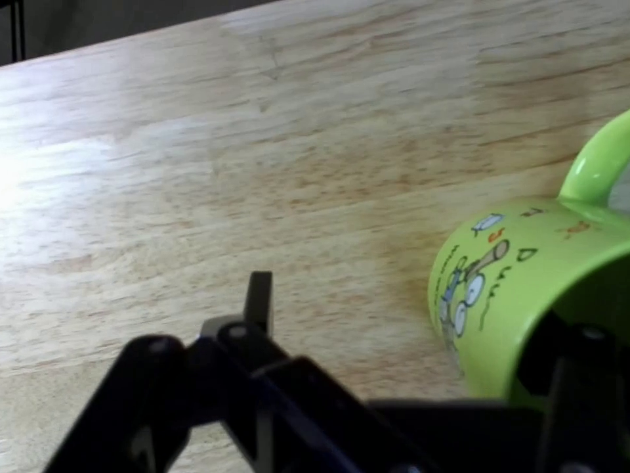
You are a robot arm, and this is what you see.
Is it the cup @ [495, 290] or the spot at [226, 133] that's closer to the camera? the cup @ [495, 290]
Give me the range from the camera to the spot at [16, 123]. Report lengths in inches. roughly 8.1 in
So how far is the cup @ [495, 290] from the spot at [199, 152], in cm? roughly 13.2 cm
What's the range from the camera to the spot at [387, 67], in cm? roughly 20.0 cm
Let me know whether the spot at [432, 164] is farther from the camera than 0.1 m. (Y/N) Y
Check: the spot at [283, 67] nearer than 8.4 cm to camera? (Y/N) N
